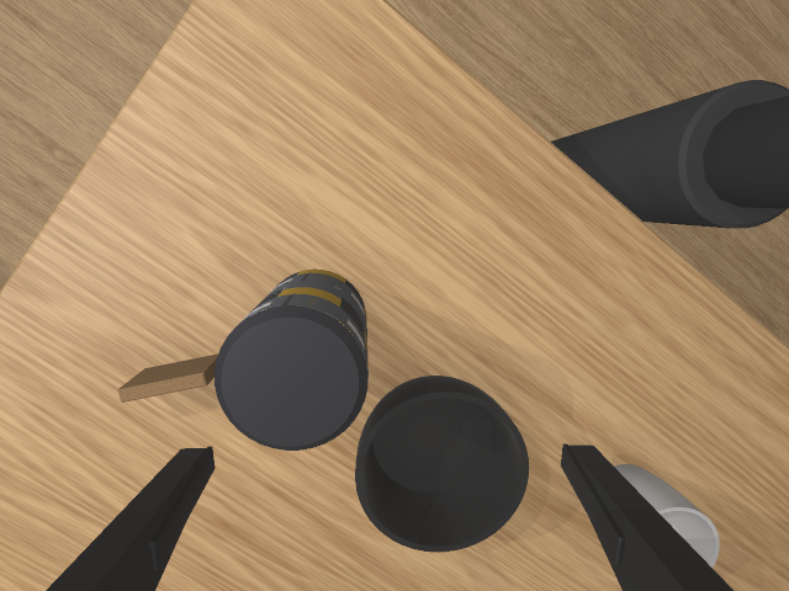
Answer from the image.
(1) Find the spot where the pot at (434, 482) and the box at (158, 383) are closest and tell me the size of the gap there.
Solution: 9.7 cm
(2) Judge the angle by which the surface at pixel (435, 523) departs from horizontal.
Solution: 84 degrees
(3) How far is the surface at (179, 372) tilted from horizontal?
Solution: 89 degrees
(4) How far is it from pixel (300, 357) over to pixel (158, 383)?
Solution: 13.2 cm
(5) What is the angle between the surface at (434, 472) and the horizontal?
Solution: 0 degrees
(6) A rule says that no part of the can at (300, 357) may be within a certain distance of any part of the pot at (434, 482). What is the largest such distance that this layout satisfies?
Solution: 2.9 cm
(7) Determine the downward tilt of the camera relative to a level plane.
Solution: 79 degrees
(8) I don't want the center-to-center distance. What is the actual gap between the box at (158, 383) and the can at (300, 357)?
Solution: 3.4 cm
